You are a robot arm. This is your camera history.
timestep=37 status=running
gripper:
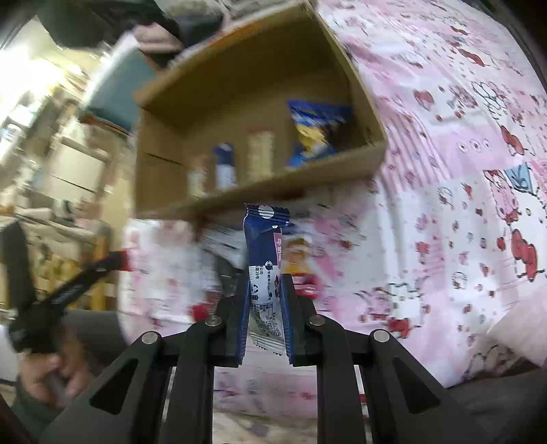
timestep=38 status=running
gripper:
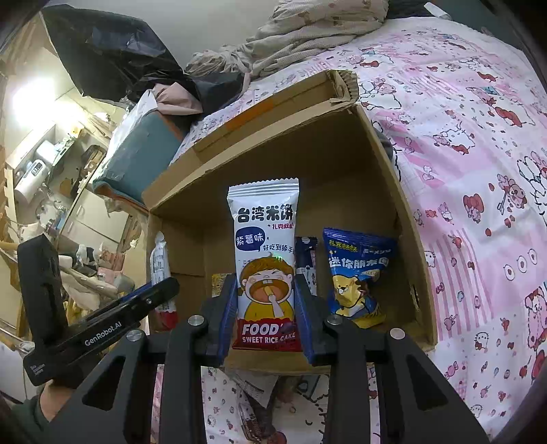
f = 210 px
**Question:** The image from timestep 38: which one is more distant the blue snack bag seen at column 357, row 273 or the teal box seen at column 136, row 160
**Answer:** The teal box, I'd say.

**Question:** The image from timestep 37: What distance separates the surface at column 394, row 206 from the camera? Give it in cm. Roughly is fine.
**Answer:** 18cm, roughly.

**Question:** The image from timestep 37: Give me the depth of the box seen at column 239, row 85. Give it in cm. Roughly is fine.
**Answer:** Estimated at 25cm.

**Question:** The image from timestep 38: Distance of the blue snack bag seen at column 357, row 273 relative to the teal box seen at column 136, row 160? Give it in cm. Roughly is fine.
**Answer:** About 68cm apart.

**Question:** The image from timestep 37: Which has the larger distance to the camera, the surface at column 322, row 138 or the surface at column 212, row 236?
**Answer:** It's the surface at column 212, row 236.

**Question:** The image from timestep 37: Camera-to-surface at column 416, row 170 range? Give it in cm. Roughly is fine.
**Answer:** Close to 17cm.

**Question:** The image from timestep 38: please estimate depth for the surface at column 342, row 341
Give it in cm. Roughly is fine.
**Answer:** The surface at column 342, row 341 sits about 6cm away.

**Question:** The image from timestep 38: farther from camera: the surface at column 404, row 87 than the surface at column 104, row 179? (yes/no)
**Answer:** No

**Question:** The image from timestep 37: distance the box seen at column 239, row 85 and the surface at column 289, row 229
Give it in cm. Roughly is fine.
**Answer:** Around 22cm.

